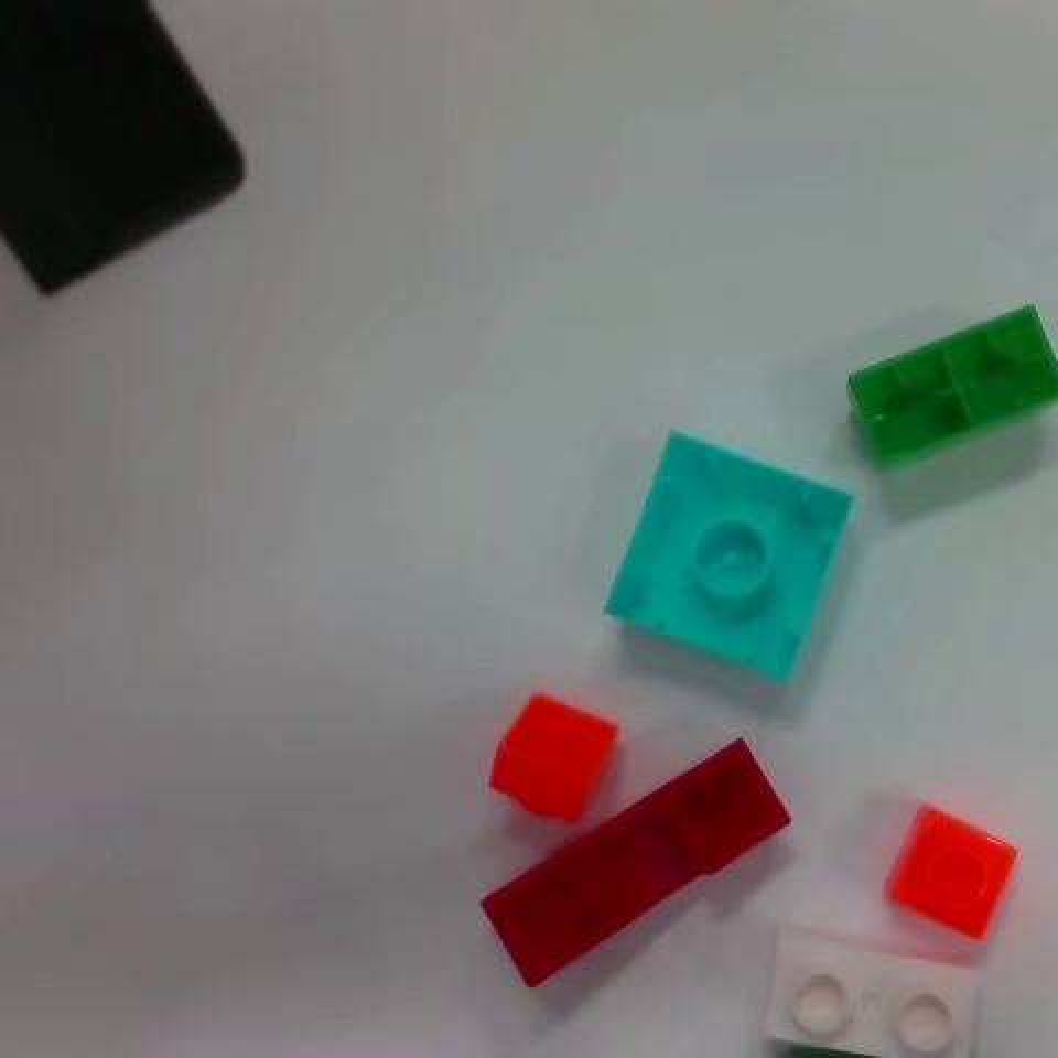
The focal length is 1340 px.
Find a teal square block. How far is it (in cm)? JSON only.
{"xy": [728, 554], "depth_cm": 22.0}
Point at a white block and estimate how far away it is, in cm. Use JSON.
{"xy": [876, 1003], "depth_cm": 20.9}
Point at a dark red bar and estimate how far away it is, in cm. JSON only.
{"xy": [635, 862], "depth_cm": 21.3}
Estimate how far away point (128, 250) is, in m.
0.236
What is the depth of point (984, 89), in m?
0.231
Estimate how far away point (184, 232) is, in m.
0.236
